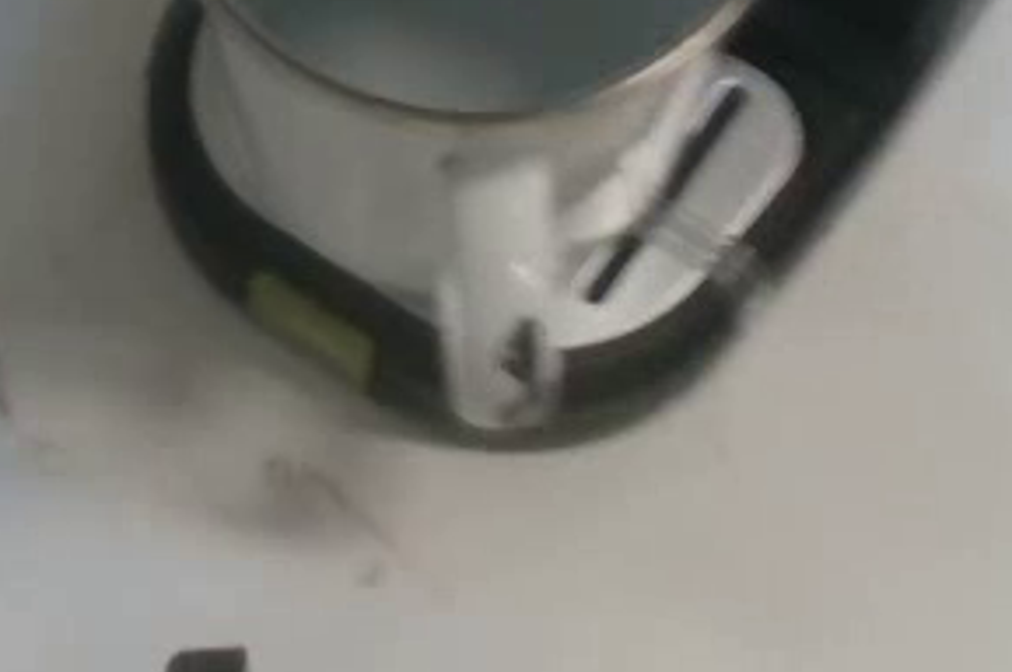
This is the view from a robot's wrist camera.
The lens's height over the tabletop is 35 cm.
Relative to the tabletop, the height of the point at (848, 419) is 0 cm.
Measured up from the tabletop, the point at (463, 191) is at 8 cm.
